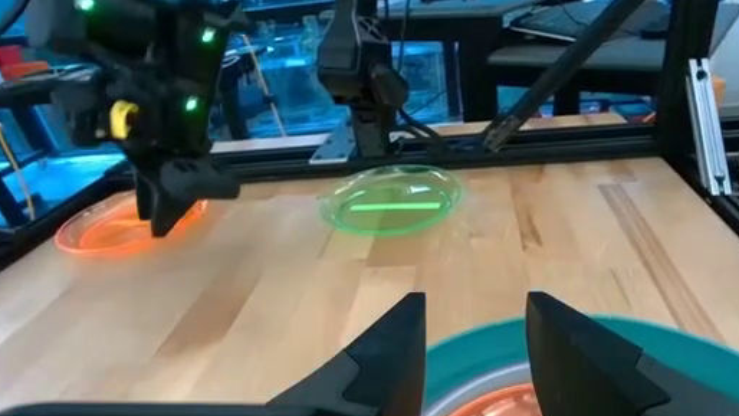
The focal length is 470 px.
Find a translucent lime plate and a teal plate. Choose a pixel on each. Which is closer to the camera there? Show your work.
Translucent lime plate: at (393, 200), depth ≈ 51.7 cm
Teal plate: at (709, 362), depth ≈ 24.8 cm
Compare the depths: 24.8 < 51.7
Closer: teal plate
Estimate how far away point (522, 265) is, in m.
0.400
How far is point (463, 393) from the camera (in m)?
0.232
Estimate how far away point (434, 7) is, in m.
0.890
